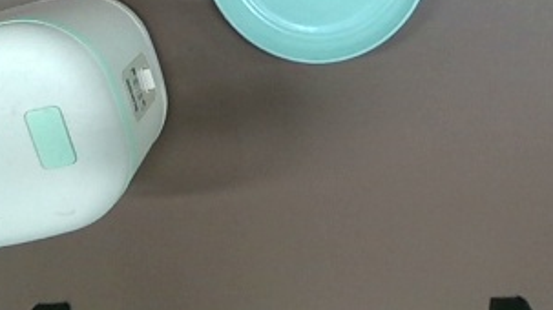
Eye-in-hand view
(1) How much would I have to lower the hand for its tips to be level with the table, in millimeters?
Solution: The tips are 495 millimetres up.
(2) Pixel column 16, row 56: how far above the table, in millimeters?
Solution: Its height is 177 millimetres.
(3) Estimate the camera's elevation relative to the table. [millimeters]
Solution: It's 631 millimetres up.
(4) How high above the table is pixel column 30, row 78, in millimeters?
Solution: It's 179 millimetres up.
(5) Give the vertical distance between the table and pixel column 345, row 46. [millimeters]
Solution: Its height is 16 millimetres.
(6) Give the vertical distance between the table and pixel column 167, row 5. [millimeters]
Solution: Its height is 0 millimetres.
